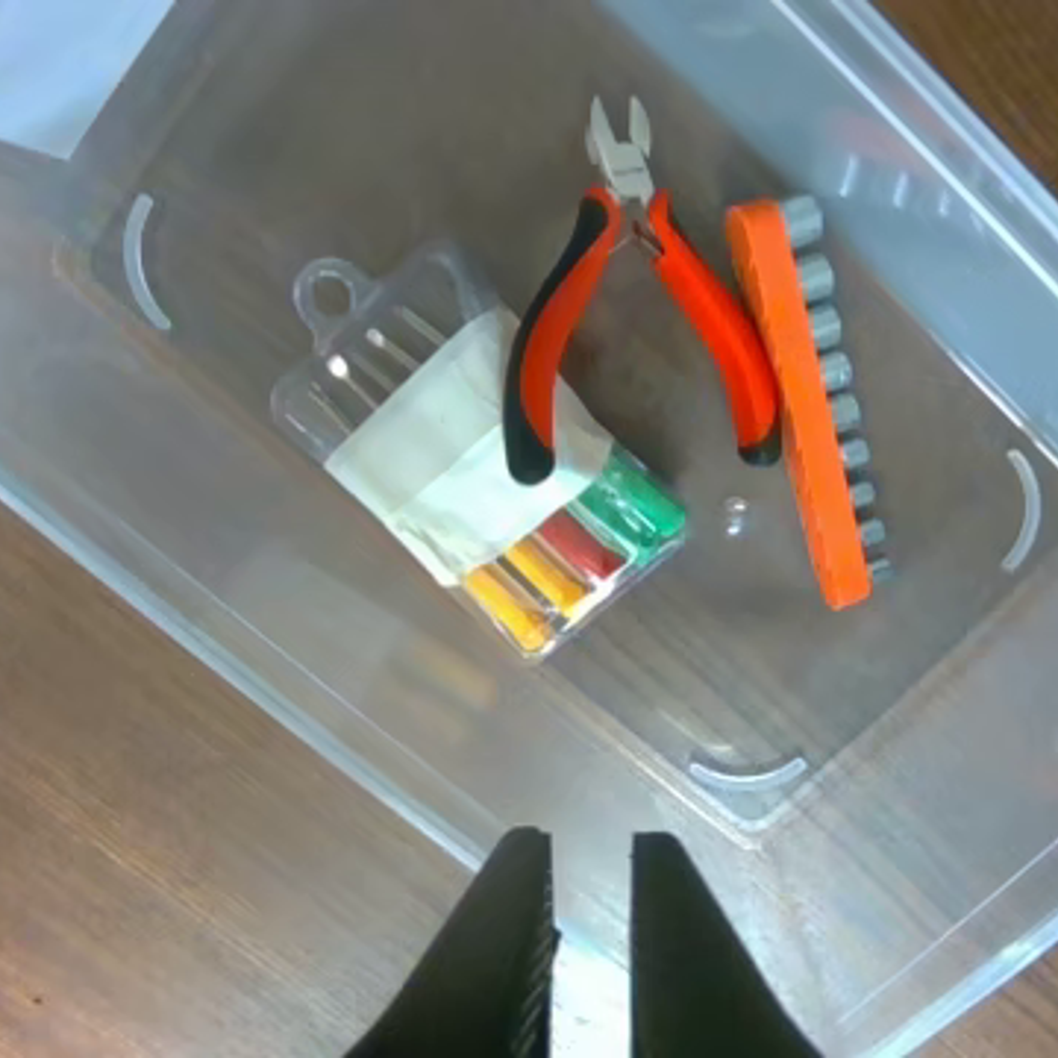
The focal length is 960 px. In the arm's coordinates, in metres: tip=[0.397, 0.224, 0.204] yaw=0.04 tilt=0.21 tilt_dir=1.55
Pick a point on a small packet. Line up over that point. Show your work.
Small packet: pixel (536, 548)
Going straight down, the gripper lands at: (578, 513)
Gap right in the picture: about -0.012 m
Gap up in the picture: about -0.012 m
Picture right, in the arm's axes = (cos(yaw), sin(yaw)) = (cos(0.04), sin(0.04)) = (0.999, 0.040)
Picture up, in the arm's axes = (-sin(yaw), cos(yaw)) = (-0.040, 0.999)
Move = gap right * picture right + gap up * picture up = -0.012 * (0.999, 0.040) + (-0.012) * (-0.040, 0.999) = (-0.012, -0.012) m
Goal = tip + move = (0.397, 0.224) + (-0.012, -0.012) = (0.385, 0.212) m
Length of the move = sqrt((-0.012)^2 + (-0.012)^2) = 0.017 m
Lined up already (within 0.02 m)? 0.017 < 0.02, so yes
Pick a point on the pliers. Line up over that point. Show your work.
Pliers: pixel (627, 207)
Going straight down, the gripper lands at: (578, 513)
Gap right in the picture: about 0.013 m
Gap up in the picture: about 0.085 m
Picture right, in the arm's axes = (cos(yaw), sin(yaw)) = (cos(0.04), sin(0.04)) = (0.999, 0.040)
Picture up, in the arm's axes = (-sin(yaw), cos(yaw)) = (-0.040, 0.999)
Move = gap right * picture right + gap up * picture up = 0.013 * (0.999, 0.040) + 0.085 * (-0.040, 0.999) = (0.010, 0.085) m
Goal = tip + move = (0.397, 0.224) + (0.010, 0.085) = (0.407, 0.309) m
Length of the move = sqrt(0.010^2 + 0.085^2) = 0.086 m
Lined up already (within 0.02 m)? 0.086 >= 0.02, so no
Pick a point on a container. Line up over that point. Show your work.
Container: pixel (57, 177)
Going straight down, the gripper lands at: (578, 513)
Gap right in the picture: about -0.153 m
Gap up in the picture: about 0.094 m
Picture right, in the arm's axes = (cos(yaw), sin(yaw)) = (cos(0.04), sin(0.04)) = (0.999, 0.040)
Picture up, in the arm's axes = (-sin(yaw), cos(yaw)) = (-0.040, 0.999)
Move = gap right * picture right + gap up * picture up = -0.153 * (0.999, 0.040) + 0.094 * (-0.040, 0.999) = (-0.157, 0.088) m
Goal = tip + move = (0.397, 0.224) + (-0.157, 0.088) = (0.240, 0.312) m
Length of the move = sqrt((-0.157)^2 + 0.088^2) = 0.180 m
Lined up already (within 0.02 m)? 0.180 >= 0.02, so no
